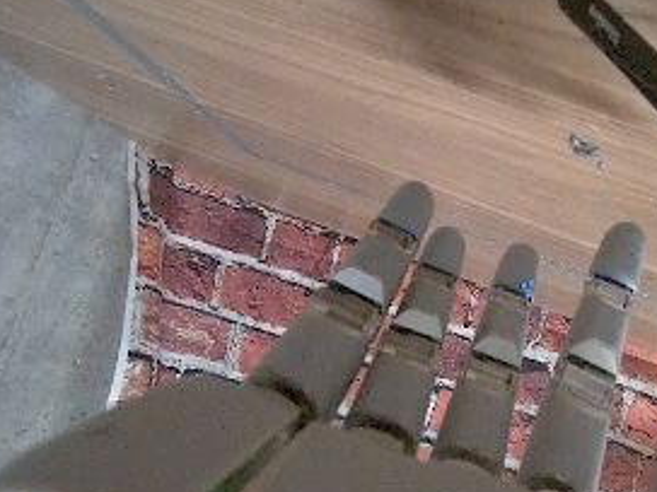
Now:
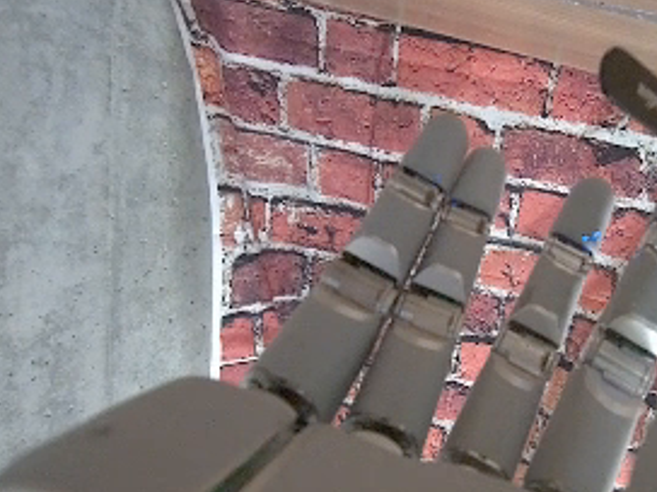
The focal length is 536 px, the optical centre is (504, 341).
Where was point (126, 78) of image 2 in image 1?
[62, 242]
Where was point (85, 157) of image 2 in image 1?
out of view
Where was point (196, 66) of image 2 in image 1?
[138, 241]
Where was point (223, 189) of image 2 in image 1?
[133, 355]
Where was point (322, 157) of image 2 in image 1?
[246, 337]
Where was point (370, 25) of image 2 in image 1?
[316, 230]
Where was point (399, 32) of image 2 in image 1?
[342, 240]
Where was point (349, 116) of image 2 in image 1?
[281, 303]
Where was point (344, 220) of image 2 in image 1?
hidden
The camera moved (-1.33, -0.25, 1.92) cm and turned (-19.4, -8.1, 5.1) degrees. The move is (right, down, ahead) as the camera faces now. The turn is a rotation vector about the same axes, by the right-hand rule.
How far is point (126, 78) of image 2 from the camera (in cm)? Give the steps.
Same point in image 1: (62, 242)
Lens distortion: small, but non-square pixels can throw off triangulation
Estimated depth ≈ 53.8 cm
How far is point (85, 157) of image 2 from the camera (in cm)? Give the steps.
Same point in image 1: out of view, so can't triangulate
Estimated depth ≈ 51.7 cm
